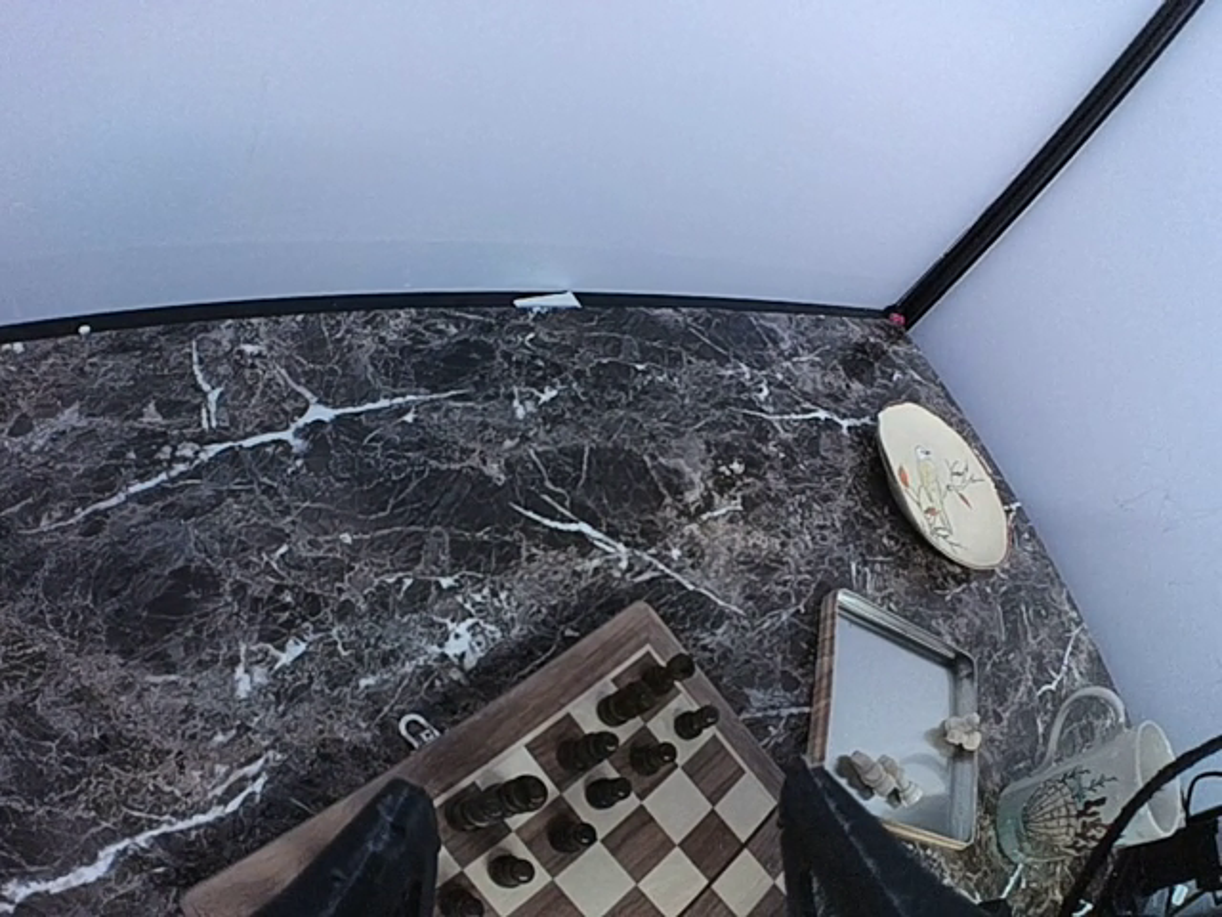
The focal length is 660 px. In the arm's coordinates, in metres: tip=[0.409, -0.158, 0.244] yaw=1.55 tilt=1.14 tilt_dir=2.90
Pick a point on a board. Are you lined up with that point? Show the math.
Board: at (690, 849)
Spot straight below the gripper: (397, 861)
Offset right in the picture ≈ 0.142 m
Offset up in the picture ≈ 0.012 m
Picture right, in the arm's axes = (cos(yaw), sin(yaw)) = (cos(1.55), sin(1.55)) = (0.021, 1.000)
Picture up, in the arm's axes = (-sin(yaw), cos(yaw)) = (-1.000, 0.021)
Move = offset right * picture right + offset up * picture up = 0.142 * (0.021, 1.000) + 0.012 * (-1.000, 0.021) = (-0.009, 0.142) m
New position = tip + move = (0.409, -0.158) + (-0.009, 0.142) = (0.400, -0.016) m
Distance to move = sqrt((-0.009)^2 + 0.142^2) = 0.142 m
Lined up (within 0.02 m)? 0.142 >= 0.02, so no
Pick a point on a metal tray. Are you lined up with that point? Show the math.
Metal tray: at (888, 679)
Spot straight below the gripper: (397, 861)
Offset right in the picture ≈ 0.343 m
Offset up in the picture ≈ 0.133 m
Picture right, in the arm's axes = (cos(yaw), sin(yaw)) = (cos(1.55), sin(1.55)) = (0.021, 1.000)
Picture up, in the arm's axes = (-sin(yaw), cos(yaw)) = (-1.000, 0.021)
Move = offset right * picture right + offset up * picture up = 0.343 * (0.021, 1.000) + 0.133 * (-1.000, 0.021) = (-0.126, 0.346) m
New position = tip + move = (0.409, -0.158) + (-0.126, 0.346) = (0.283, 0.188) m
Distance to move = sqrt((-0.126)^2 + 0.346^2) = 0.368 m
Lined up (within 0.02 m)? 0.368 >= 0.02, so no
